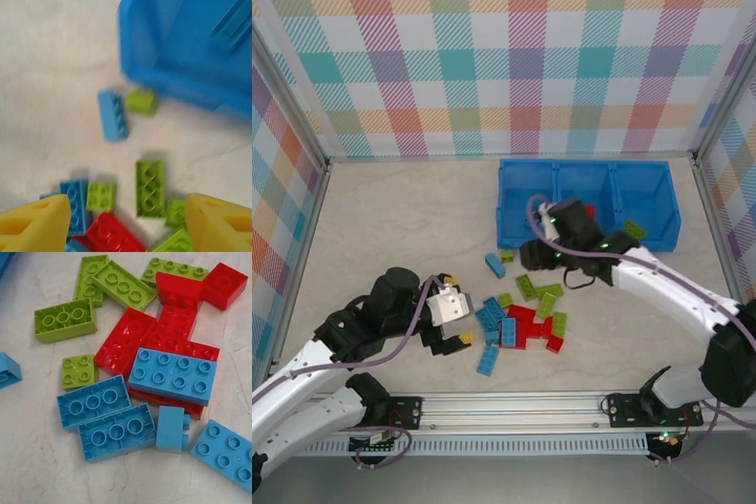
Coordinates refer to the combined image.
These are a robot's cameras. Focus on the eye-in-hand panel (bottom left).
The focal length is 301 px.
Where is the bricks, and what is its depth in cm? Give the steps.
Pixel: (173, 375)
Edge pixels: (133, 366), (213, 384)
Apparent size = sqrt((213 - 133)^2 + (384 - 366)^2) = 82 px
Actual size: about 6.3 cm
Distance = focal length * actual size / apparent size = 301 * 6.3 / 82 = 23.1 cm
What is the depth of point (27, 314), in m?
0.350
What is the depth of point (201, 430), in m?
0.251
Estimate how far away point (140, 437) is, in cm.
25.0
